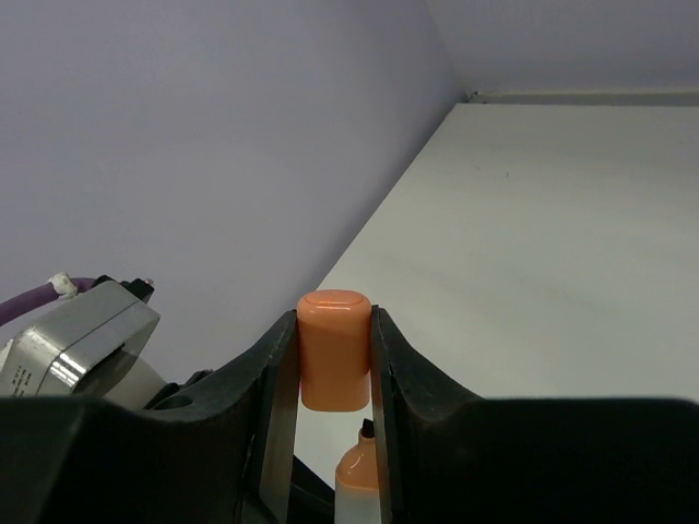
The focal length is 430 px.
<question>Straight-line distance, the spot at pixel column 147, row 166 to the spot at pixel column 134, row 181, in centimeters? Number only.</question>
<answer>2.4</answer>
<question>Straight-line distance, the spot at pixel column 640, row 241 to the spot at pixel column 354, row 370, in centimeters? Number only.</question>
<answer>42.8</answer>
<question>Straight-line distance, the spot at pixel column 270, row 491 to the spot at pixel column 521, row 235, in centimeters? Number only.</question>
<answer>50.1</answer>
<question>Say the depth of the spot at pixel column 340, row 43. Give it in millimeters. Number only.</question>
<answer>609</answer>
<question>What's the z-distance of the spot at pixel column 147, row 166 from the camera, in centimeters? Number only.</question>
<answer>50.8</answer>
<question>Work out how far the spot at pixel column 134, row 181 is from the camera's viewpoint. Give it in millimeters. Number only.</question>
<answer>505</answer>
